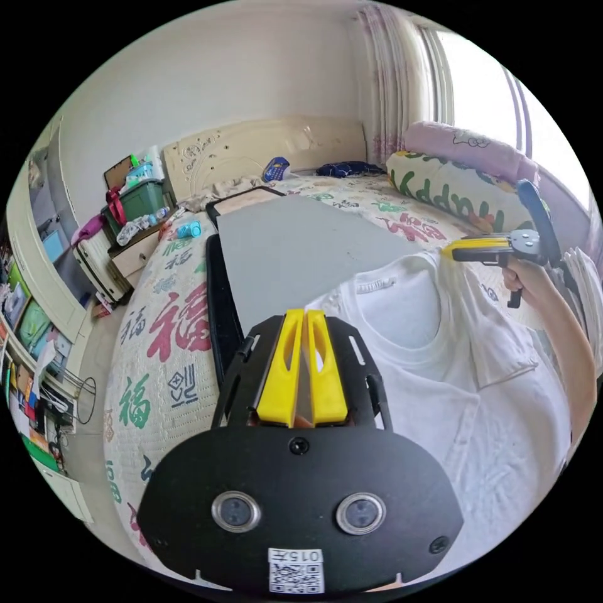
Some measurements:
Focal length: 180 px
### Am I right that the surface at [271, 245] is closer to the camera than the surface at [308, 202], or not?
yes

### distance from camera to the surface at [424, 205]? Tell me briefly.
Approximately 106.3 centimetres.

### Which is the more distant of the surface at [191, 167] and the surface at [428, 334]? Tell me briefly.
Probably the surface at [191, 167].

### Estimate the camera's range to the surface at [313, 267]. Tell me briefly.
Somewhere near 55.1 centimetres.

